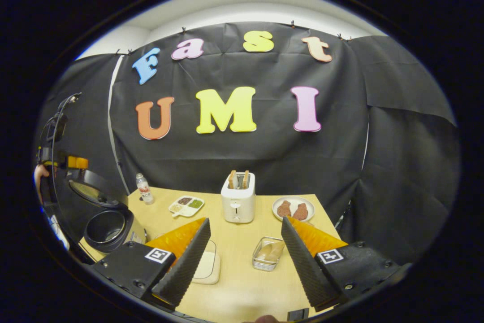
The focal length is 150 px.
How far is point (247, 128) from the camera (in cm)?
78.6
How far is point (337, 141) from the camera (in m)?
0.739
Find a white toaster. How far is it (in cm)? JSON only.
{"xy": [238, 198], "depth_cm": 51.0}
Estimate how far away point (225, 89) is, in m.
0.727
